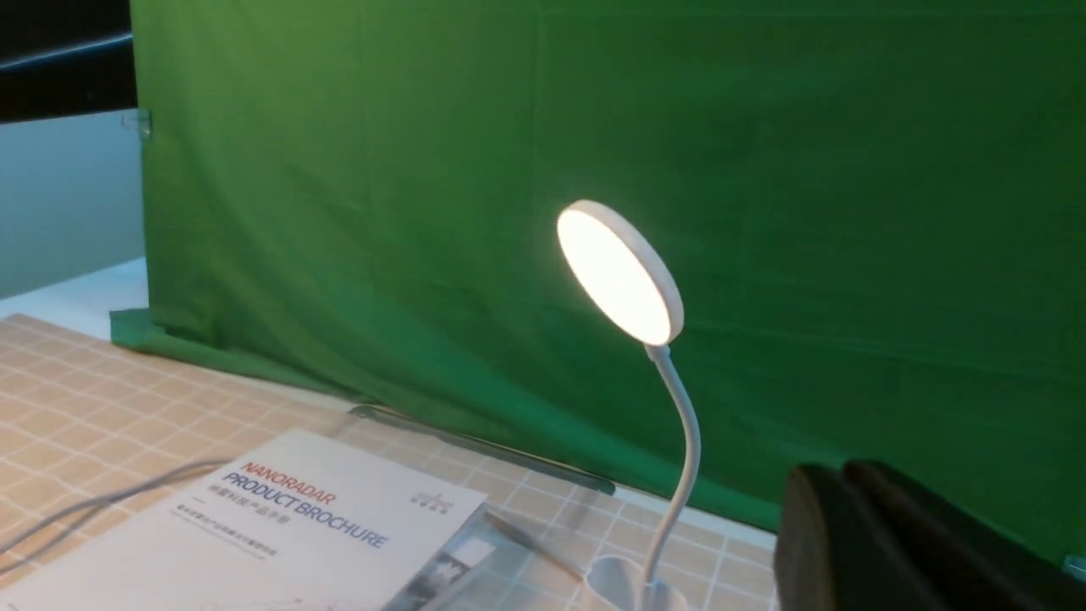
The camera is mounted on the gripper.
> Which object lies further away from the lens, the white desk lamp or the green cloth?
the green cloth
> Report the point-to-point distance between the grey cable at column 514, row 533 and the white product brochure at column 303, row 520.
about 17.4 cm
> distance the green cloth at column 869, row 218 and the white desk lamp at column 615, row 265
about 31.3 cm
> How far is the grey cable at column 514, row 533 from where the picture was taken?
about 64.8 cm
